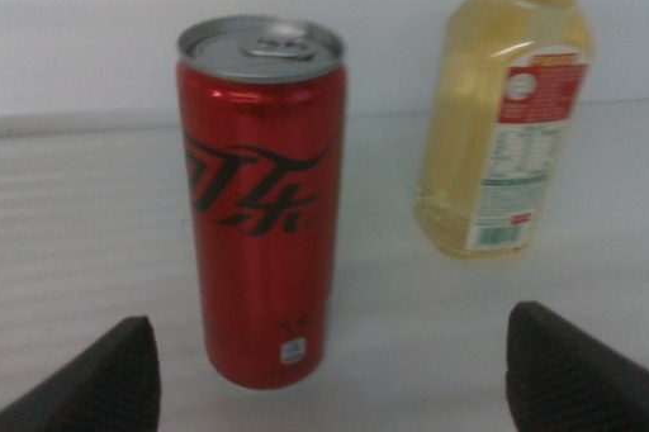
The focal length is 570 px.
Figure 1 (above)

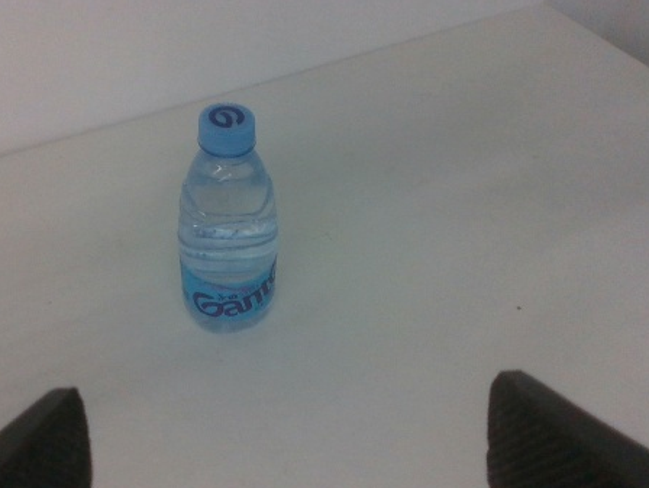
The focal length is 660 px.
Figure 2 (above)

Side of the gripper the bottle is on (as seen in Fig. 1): right
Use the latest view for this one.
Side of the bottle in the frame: left.
